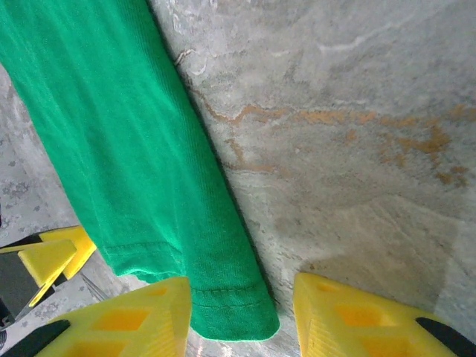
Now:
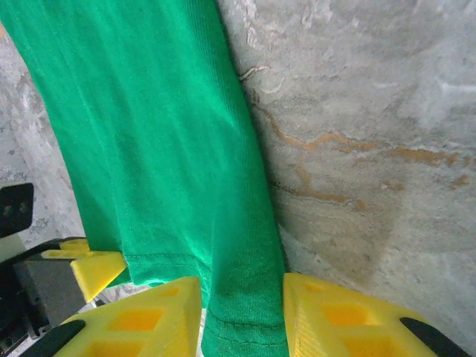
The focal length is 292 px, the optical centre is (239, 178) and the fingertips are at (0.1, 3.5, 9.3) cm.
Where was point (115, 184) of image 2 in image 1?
[90, 179]
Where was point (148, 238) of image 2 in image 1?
[124, 229]
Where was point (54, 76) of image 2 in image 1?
[32, 82]
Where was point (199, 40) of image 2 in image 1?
[130, 30]
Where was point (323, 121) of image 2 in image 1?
[241, 95]
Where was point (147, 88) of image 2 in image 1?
[104, 82]
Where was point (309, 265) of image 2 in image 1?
[256, 236]
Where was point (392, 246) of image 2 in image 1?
[314, 207]
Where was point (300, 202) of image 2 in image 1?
[239, 176]
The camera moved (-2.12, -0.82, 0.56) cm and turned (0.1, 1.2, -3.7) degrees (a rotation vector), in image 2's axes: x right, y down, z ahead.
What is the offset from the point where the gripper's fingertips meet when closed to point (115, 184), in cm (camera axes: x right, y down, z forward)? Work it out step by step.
Match in image 1: (90, 179)
Lens distortion: small
With the camera's turn undone = (90, 179) rotated by (-0.1, -1.2, 3.7) degrees = (82, 170)
Shift in x = 82 - 115 = -33 px
Pixels from centre = 82 - 239 = -157 px
Depth = (focal length * move right - pixels from centre * move ahead) / shift = (292 * (-2.12) - (-157) * 0.56) / (-33) = (-619.04 - (-87.92)) / (-33) = -531.12 / (-33) = 16.1 cm
Right of the camera = (x - centre x) * depth / focal length = (115 - 239) * 16.1 / 292 = -6.8 cm
Down from the camera = (y - centre y) * depth / focal length = (184 - 178) * 16.1 / 292 = 0.3 cm
Offset = (right, down, depth) - fingertips = (-6.8, 0.3, 16.1) - (0.1, 3.5, 9.3) = (-6.9, -3.2, 6.8) cm
Would closing now pinch that exact spot? no
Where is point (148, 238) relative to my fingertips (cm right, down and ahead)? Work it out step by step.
Match in image 1: (124, 229)
Lens distortion: small
With the camera's turn undone = (124, 229) rotated by (-0.1, -1.2, 3.7) degrees = (114, 222)
Shift in x = 114 - 148 = -34 px
Pixels from centre = 114 - 239 = -125 px
Depth = (focal length * move right - pixels from centre * move ahead) / shift = (292 * (-2.12) - (-125) * 0.56) / (-34) = (-619.04 - (-70)) / (-34) = -549.04 / (-34) = 16.1 cm
Right of the camera = (x - centre x) * depth / focal length = (148 - 239) * 16.1 / 292 = -5.0 cm
Down from the camera = (y - centre y) * depth / focal length = (238 - 178) * 16.1 / 292 = 3.3 cm
Offset = (right, down, depth) - fingertips = (-5.0, 3.3, 16.1) - (0.1, 3.5, 9.3) = (-5.1, -0.2, 6.8) cm
Would closing now pinch that exact spot? no
